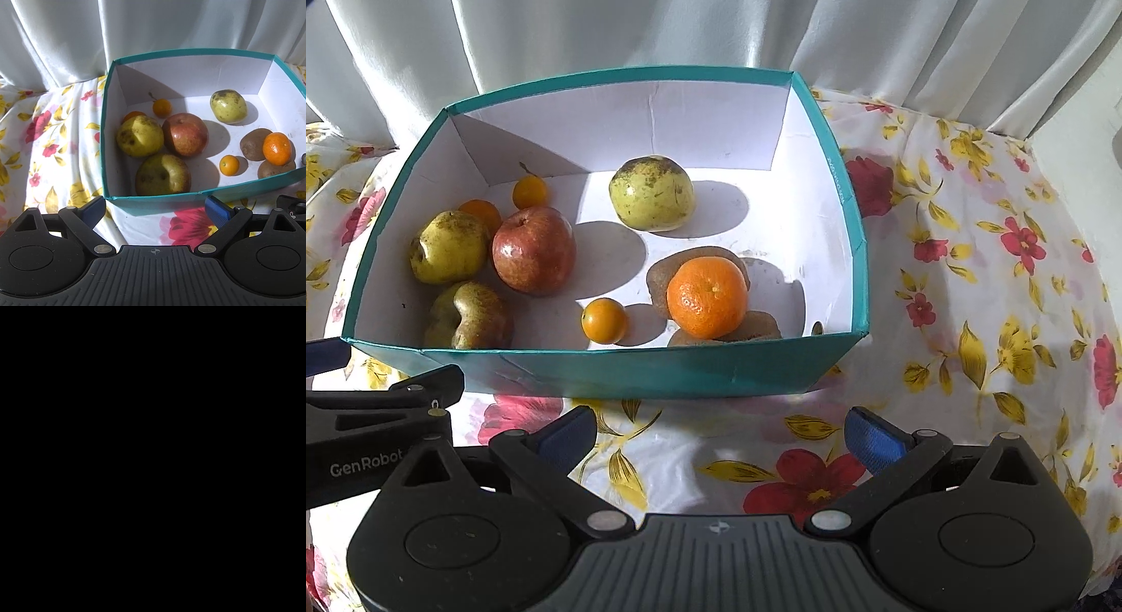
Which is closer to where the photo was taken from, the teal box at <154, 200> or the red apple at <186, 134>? The teal box
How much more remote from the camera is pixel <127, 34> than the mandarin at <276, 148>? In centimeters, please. ~9.6 cm
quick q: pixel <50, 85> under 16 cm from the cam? No
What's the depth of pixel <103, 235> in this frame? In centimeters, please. ~21.9 cm
